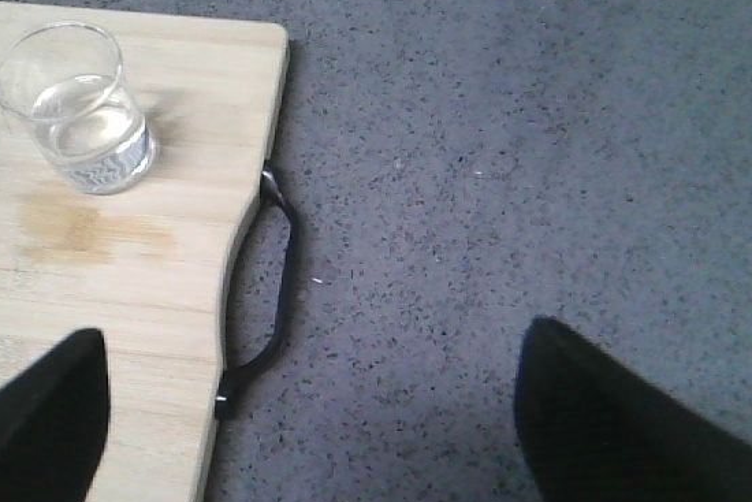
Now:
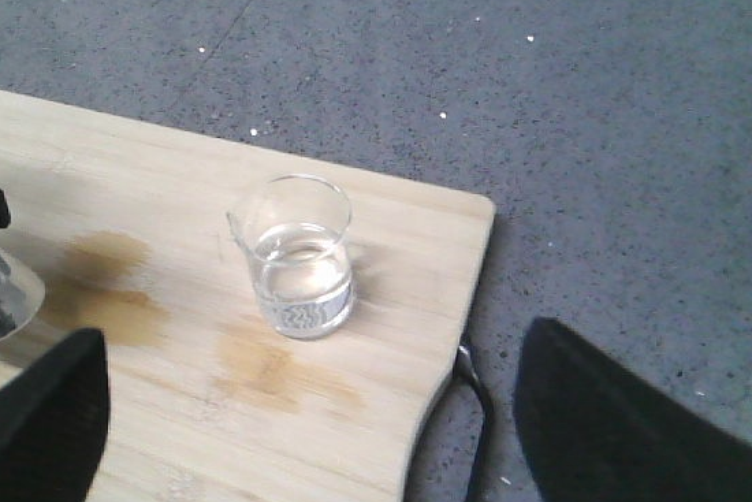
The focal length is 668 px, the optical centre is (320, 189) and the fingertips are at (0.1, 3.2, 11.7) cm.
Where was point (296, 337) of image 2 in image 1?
[100, 193]
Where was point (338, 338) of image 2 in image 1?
[143, 186]
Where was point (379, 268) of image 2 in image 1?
[178, 112]
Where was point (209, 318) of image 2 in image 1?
[6, 191]
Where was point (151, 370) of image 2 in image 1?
out of view
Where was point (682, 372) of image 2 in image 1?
[463, 157]
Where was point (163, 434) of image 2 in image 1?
out of view
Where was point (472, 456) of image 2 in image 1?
[283, 266]
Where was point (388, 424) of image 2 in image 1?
[201, 254]
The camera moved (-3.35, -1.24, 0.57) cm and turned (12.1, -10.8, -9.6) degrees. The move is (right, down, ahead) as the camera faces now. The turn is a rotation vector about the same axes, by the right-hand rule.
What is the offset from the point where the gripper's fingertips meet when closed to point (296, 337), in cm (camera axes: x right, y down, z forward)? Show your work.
Match in image 1: (100, 193)
Lens distortion: small
Without the rotation = (100, 193) rotated by (-12.1, 10.8, 9.6) degrees = (221, 307)
Disparity in x = 221 − 296 = -75 px
Pixels from centre = 221 − 320 = -99 px
Depth = (focal length × move right − pixels from centre × move ahead) / disparity = (668 × (-3.35) − (-99) × 0.57) / (-75) = (-2237.8 − (-56.43)) / (-75) = -2181.37 / (-75) = 29.1 cm
Right of the camera = (x − centre x) × depth / focal length = (296 − 320) × 29.1 / 668 = -1.0 cm
Down from the camera = (y − centre y) × depth / focal length = (337 − 189) × 29.1 / 668 = 6.4 cm
From the fingertips = (right, down, depth) − fingertips = (-1.0, 6.4, 29.1) − (0.1, 3.2, 11.7) = (-1.1, 3.2, 17.4) cm
Between the fingers? no
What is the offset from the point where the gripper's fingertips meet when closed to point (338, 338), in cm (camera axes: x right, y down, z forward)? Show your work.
Match in image 1: (143, 186)
Lens distortion: small
Without the rotation = (143, 186) rotated by (-12.1, 10.8, 9.6) degrees = (262, 308)
Disparity in x = 262 − 338 = -76 px
Pixels from centre = 262 − 320 = -58 px
Depth = (focal length × move right − pixels from centre × move ahead) / disparity = (668 × (-3.35) − (-58) × 0.57) / (-76) = (-2237.8 − (-33.06)) / (-76) = -2204.74 / (-76) = 29.0 cm
Right of the camera = (x − centre x) × depth / focal length = (338 − 320) × 29.0 / 668 = 0.8 cm
Down from the camera = (y − centre y) × depth / focal length = (338 − 189) × 29.0 / 668 = 6.5 cm
From the fingertips = (right, down, depth) − fingertips = (0.8, 6.5, 29.0) − (0.1, 3.2, 11.7) = (0.7, 3.3, 17.3) cm
Between the fingers? no
